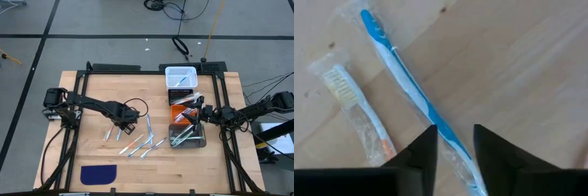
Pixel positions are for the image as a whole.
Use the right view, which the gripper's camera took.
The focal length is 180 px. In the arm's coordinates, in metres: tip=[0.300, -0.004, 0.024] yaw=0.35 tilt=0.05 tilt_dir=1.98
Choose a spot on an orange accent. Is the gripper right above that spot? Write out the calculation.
Orange accent: at (387, 147)
Where the gripper would land: (450, 111)
Error right in the image ≈ -0.055 m
Error up in the image ≈ -0.033 m
Image right, in the arm's axes = (cos(yaw), sin(yaw)) = (cos(0.35), sin(0.35)) = (0.939, 0.343)
Image up, in the arm's axes = (-sin(yaw), cos(yaw)) = (-0.343, 0.939)
Move = error right · image right + error up · image up = -0.055 · (0.939, 0.343) + (-0.033) · (-0.343, 0.939) = (-0.040, -0.050) m
New position = tip + move = (0.300, -0.004) + (-0.040, -0.050) = (0.260, -0.054) m
Distance to move = √((-0.040)² + (-0.050)²) = 0.064 m
Lined up (within 0.02 m)? 0.064 ≥ 0.02, so no
